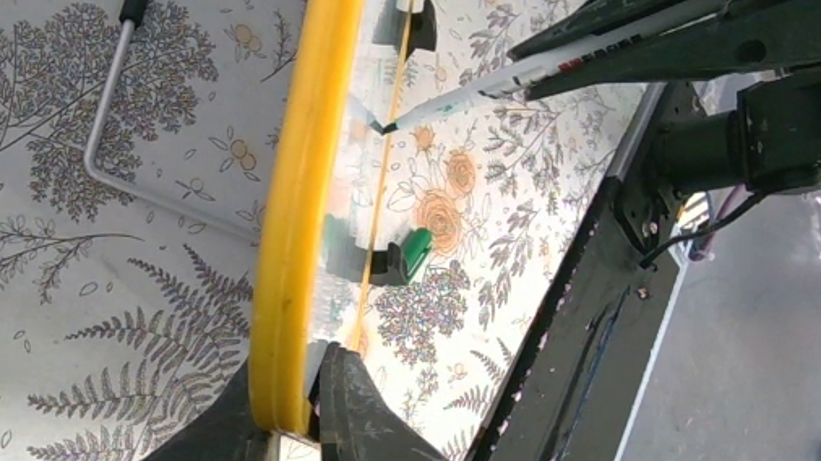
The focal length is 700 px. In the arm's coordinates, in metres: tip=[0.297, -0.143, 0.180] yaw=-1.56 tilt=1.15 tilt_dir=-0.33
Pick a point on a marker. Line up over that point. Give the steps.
Marker: at (502, 83)
Going straight down, the gripper lands at: (62, 379)
Gap right in the image ≈ 0.109 m
Gap up in the image ≈ 0.106 m
Image right, in the arm's axes = (cos(yaw), sin(yaw)) = (cos(-1.56), sin(-1.56)) = (0.011, -1.000)
Image up, in the arm's axes = (-sin(yaw), cos(yaw)) = (1.000, 0.011)
Move = gap right × image right + gap up × image up = 0.109 × (0.011, -1.000) + 0.106 × (1.000, 0.011) = (0.107, -0.108) m
New position = tip + move = (0.297, -0.143) + (0.107, -0.108) = (0.404, -0.251) m
Distance to move = √(0.107² + (-0.108)²) = 0.152 m
Lined up to begin with (within 0.02 m)? 0.152 ≥ 0.02, so no
